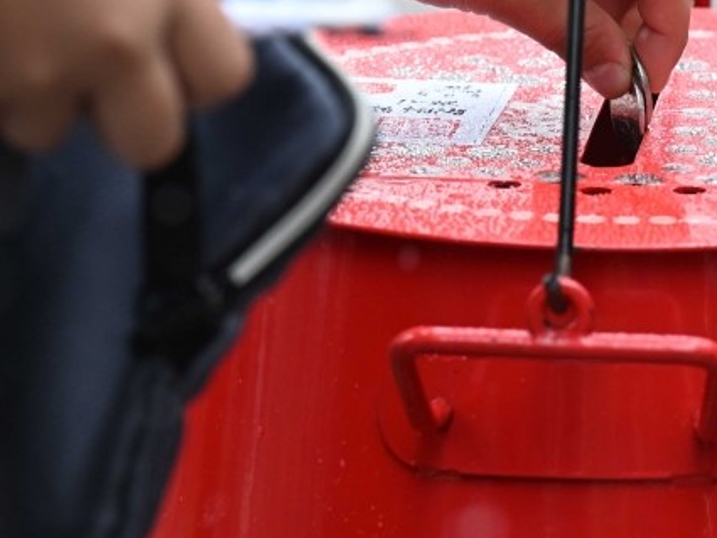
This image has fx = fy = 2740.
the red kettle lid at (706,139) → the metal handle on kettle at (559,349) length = 23.8 cm.
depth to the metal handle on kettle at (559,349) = 88.5 cm.
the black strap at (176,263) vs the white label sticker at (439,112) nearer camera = The black strap.
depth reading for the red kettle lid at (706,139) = 110.5 cm.
